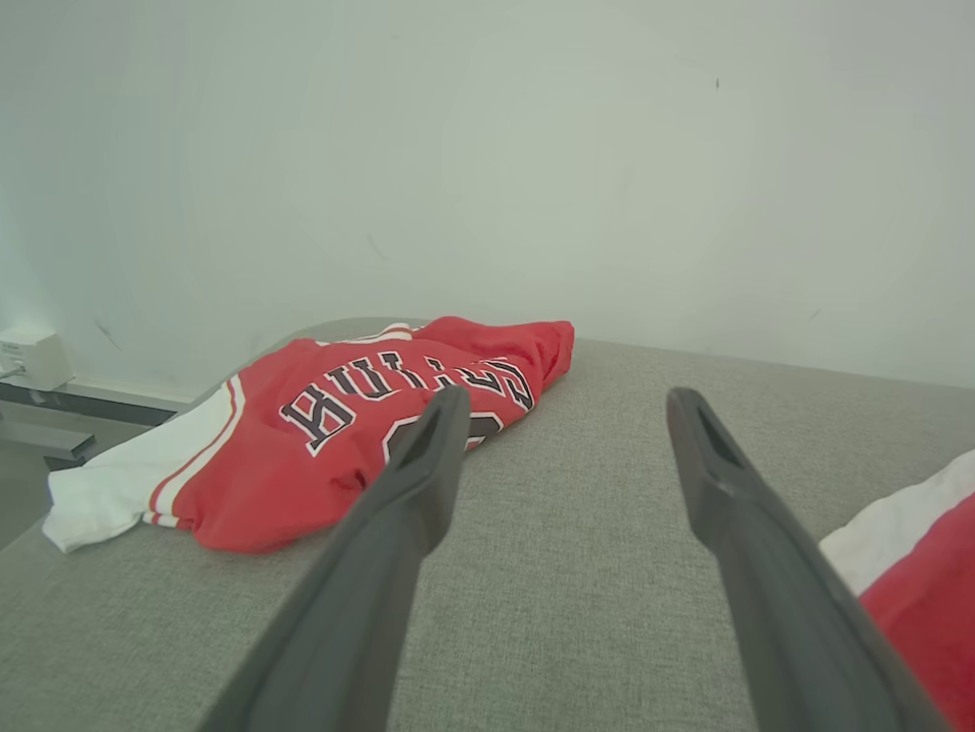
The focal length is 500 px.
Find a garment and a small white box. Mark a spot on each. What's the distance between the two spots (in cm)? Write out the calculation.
Garment: at (249, 474), depth ≈ 24.0 cm
Small white box: at (27, 347), depth ≈ 73.1 cm
Offset in the image plane ≈ 66.5 cm
Depth offset = 73.1 - 24.0 = 49.1 cm
Distance = √(offset in the image plane² + depth offset²) = √(66.5² + 49.1²) = 82.7 cm
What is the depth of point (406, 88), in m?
0.57
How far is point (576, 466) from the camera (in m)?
0.29
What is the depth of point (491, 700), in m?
0.19
